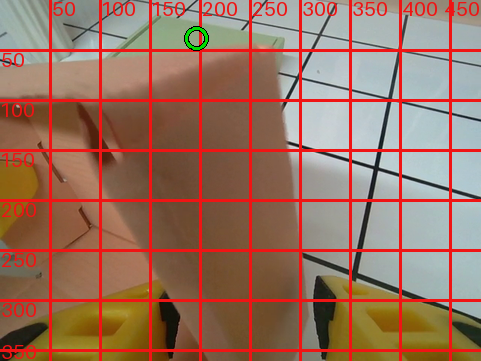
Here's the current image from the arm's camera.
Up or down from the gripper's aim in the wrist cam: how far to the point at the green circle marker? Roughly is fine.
70 millimeters up
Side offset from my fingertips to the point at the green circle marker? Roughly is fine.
49 millimeters to the left
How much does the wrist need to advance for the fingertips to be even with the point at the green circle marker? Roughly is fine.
approx. 275 millimeters
